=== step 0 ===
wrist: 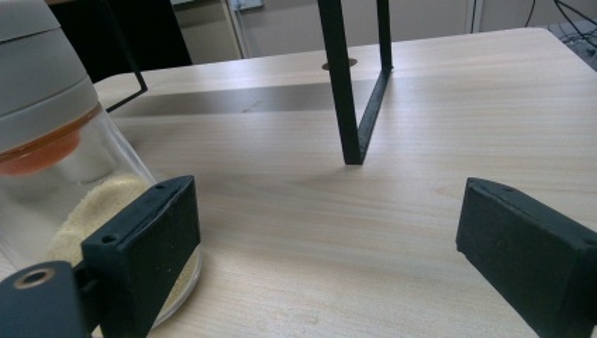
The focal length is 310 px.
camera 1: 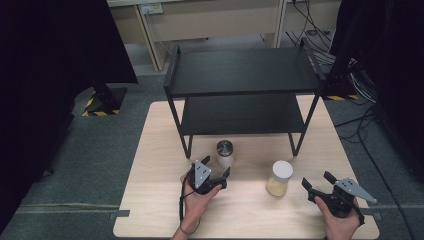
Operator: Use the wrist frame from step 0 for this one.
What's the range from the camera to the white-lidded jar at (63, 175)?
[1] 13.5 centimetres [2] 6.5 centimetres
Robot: 1
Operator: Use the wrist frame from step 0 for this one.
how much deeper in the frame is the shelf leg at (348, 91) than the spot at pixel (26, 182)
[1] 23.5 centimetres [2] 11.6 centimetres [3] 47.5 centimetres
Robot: 2
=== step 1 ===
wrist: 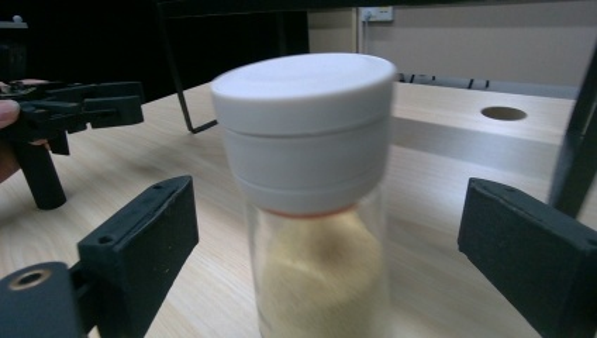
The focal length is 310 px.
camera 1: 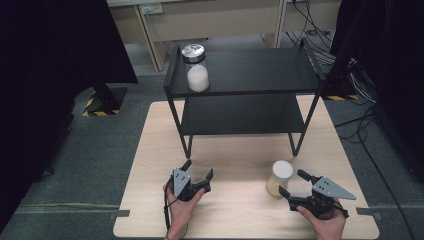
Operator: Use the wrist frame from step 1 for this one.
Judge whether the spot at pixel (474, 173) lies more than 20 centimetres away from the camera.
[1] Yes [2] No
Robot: 1
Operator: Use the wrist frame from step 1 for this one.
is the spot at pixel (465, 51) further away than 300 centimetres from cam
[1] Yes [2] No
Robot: 2
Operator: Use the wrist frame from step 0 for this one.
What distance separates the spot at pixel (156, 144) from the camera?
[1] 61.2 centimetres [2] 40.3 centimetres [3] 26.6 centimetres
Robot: 2
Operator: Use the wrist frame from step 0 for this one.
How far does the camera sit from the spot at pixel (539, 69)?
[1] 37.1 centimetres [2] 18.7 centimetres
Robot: 1
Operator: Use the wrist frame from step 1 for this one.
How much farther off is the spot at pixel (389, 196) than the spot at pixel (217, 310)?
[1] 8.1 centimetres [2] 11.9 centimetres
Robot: 2
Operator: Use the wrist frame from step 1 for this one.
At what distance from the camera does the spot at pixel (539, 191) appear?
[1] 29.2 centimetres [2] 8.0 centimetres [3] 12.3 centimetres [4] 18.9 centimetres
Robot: 1
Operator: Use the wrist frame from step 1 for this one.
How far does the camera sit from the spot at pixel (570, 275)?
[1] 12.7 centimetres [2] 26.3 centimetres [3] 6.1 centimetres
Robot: 3
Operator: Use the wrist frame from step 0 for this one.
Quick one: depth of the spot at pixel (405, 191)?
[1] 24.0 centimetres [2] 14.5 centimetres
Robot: 1
